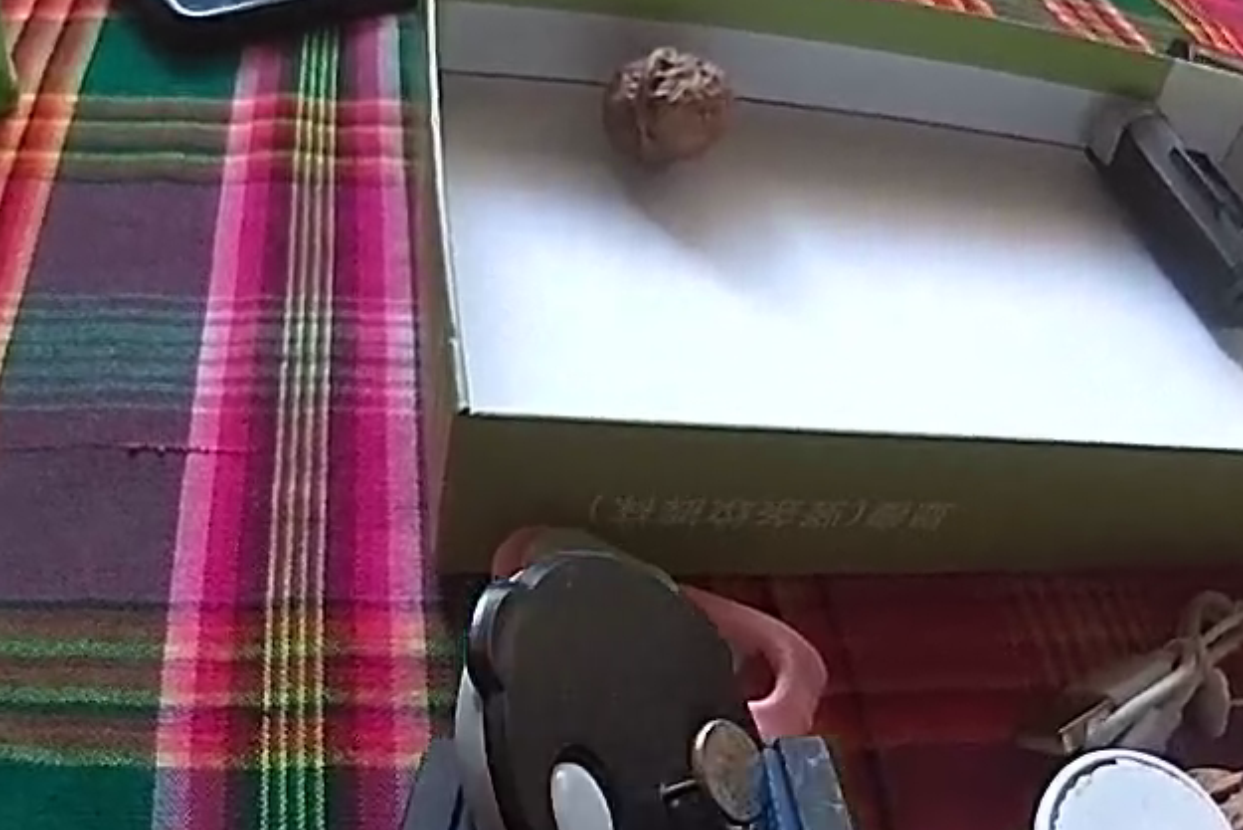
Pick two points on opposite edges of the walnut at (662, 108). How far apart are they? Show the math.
Actual size ≈ 2.8 cm
Edge pixels: (607, 136), (724, 77)
Size in the image = sqrt((724 - 607)^2 + (136 - 77)^2) = 131 px
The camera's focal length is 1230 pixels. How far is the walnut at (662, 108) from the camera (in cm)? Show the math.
Distance from the camera = focal length * actual size / size in the image = 1230 * 2.8 / 131 = 26.3 cm
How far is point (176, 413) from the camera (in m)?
0.199
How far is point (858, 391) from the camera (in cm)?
23.5
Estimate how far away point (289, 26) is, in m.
0.281
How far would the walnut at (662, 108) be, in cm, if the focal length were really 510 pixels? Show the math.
Distance from the camera = focal length * actual size / size in the image = 510 * 2.8 / 131 = 10.9 cm
